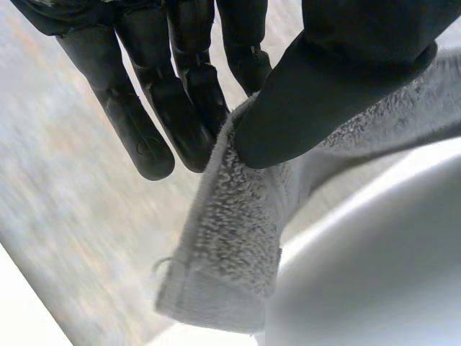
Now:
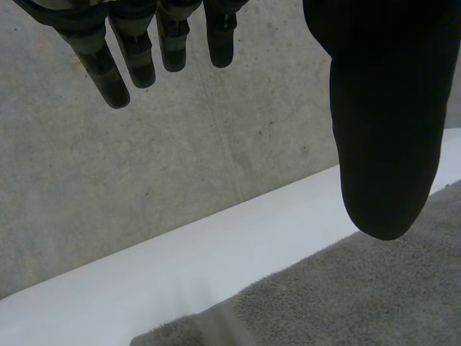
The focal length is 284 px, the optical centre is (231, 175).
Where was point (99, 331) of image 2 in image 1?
out of view
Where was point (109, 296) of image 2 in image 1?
out of view
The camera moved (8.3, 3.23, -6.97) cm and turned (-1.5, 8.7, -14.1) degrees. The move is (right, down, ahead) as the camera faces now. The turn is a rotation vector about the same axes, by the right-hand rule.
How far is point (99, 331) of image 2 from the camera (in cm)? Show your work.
Match in image 1: out of view, so can't triangulate
Depth ≈ 33.2 cm
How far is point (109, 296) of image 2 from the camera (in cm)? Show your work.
Match in image 1: out of view, so can't triangulate
Depth ≈ 41.4 cm
